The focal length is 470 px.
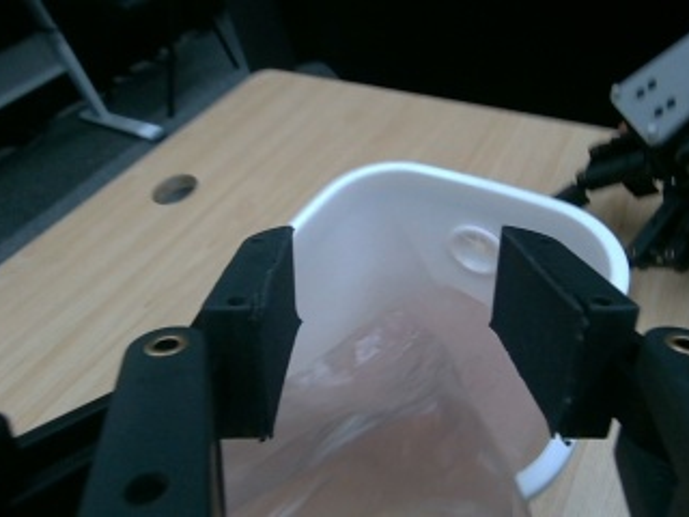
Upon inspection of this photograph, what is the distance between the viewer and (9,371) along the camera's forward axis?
371 mm

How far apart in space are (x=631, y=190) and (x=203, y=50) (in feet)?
7.723

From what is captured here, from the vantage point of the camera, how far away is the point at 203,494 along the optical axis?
0.046 meters

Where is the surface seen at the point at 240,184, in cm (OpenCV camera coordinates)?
(-10.8, -7.7, 48.9)

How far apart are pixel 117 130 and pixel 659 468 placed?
2.174 metres

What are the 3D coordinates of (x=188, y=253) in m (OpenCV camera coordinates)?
(-0.142, -0.005, 0.431)

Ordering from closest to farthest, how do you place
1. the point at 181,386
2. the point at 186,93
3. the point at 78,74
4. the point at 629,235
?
1. the point at 181,386
2. the point at 629,235
3. the point at 78,74
4. the point at 186,93

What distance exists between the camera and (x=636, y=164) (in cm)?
31.9

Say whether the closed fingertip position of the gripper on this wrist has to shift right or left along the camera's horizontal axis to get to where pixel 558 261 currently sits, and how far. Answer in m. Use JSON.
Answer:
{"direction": "right", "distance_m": 0.027}

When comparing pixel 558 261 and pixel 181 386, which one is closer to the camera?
pixel 181 386

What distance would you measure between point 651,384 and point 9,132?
7.912ft

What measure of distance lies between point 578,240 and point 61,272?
1.448 ft

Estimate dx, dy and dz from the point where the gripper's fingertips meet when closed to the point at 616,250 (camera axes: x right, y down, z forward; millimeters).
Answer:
(83, -5, 50)

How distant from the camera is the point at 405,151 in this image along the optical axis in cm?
48.3

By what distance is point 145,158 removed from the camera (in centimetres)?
55.2

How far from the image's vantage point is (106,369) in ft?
1.176

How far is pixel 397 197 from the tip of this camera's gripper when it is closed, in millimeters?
111

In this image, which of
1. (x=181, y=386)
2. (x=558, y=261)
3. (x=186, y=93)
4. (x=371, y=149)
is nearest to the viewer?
(x=181, y=386)

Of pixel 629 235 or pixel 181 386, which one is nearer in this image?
pixel 181 386

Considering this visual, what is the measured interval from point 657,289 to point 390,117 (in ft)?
1.062

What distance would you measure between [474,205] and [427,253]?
0.127ft

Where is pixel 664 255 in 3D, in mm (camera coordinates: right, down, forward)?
(198, -2, 281)

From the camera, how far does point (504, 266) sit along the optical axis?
0.334ft

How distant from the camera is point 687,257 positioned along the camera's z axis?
27.8cm

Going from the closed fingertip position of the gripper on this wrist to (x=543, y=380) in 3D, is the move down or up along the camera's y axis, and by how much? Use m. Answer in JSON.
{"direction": "down", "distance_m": 0.020}

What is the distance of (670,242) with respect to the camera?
0.283 m

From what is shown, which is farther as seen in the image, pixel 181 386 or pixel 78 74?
pixel 78 74
